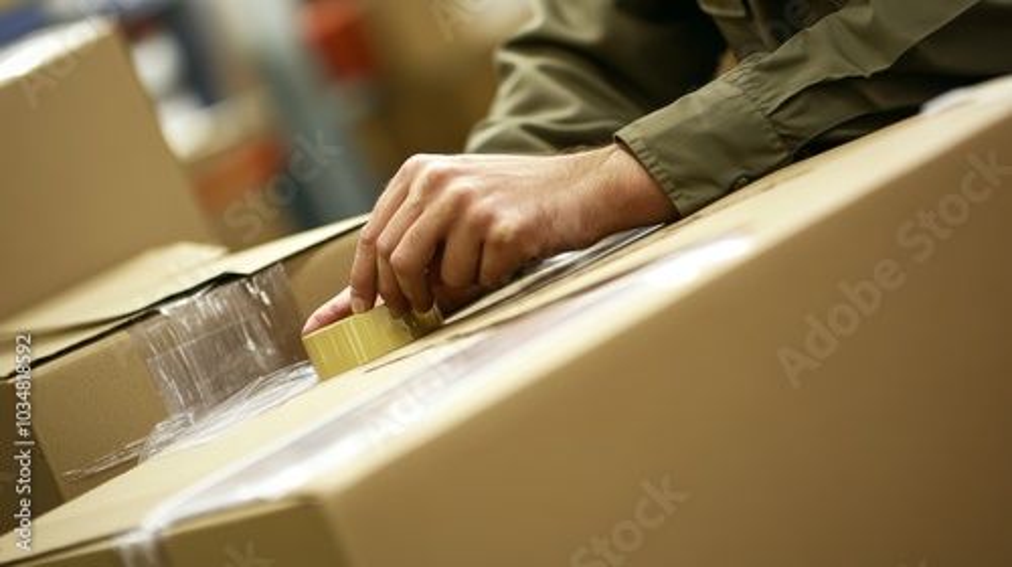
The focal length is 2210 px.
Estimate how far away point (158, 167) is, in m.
1.78
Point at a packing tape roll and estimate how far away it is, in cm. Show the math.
Location: (365, 339)
Edges: (310, 355), (440, 314)
Span in pixels = √((440 - 310)² + (355 - 314)²) = 136 px
Actual span ≈ 8.5 cm
Distance from the camera = focal length × actual span / span in pixels = 2210 × 8.5 / 136 = 138.1 cm
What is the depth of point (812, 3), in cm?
147.3
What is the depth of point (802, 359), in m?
1.12
